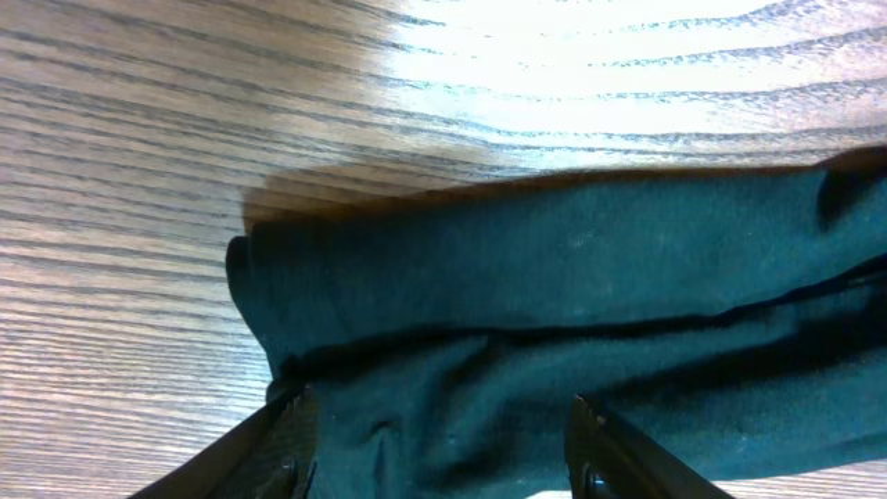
In the direction the gripper is pointing, how far off is the black fabric at (672, 295)? -> 0.050 m
Is the black fabric at (672, 295) on the gripper's right or left side? -> Right
